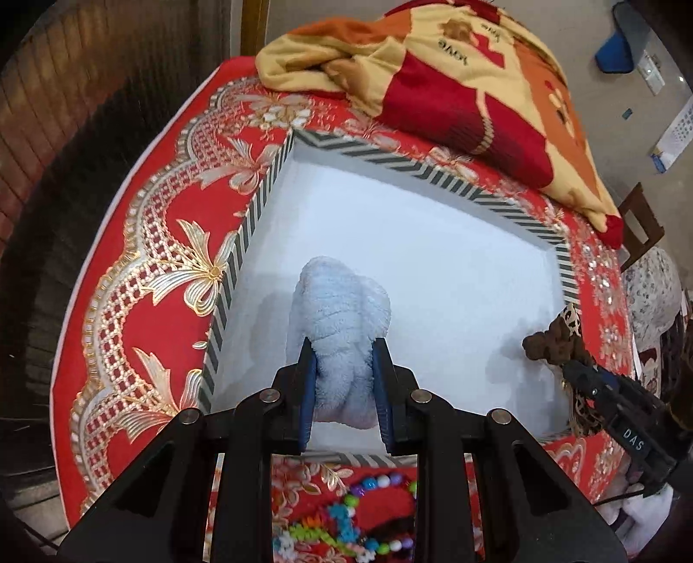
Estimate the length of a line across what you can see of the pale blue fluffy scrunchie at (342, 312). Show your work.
True span ≈ 7.4 cm
Opposite edges: (326, 422), (347, 265)
Span in pixels = √((347 - 326)² + (422 - 265)²) = 158 px
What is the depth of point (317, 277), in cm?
12.1
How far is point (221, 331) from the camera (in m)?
0.137
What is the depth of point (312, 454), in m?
0.123
